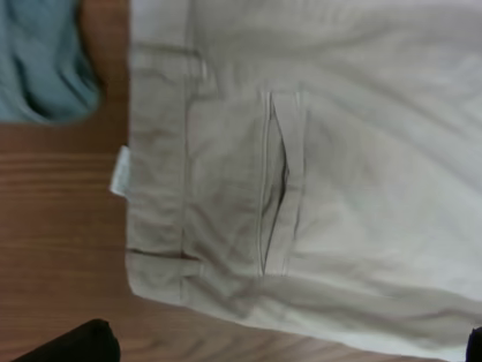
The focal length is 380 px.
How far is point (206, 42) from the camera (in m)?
0.239
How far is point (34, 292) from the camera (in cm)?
29.8
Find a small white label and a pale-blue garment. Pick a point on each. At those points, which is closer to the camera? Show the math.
Small white label: pixel (120, 179), depth ≈ 26.9 cm
Pale-blue garment: pixel (7, 73), depth ≈ 20.1 cm
Comparison: 20.1 < 26.9
Answer: pale-blue garment
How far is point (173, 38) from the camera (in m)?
0.237
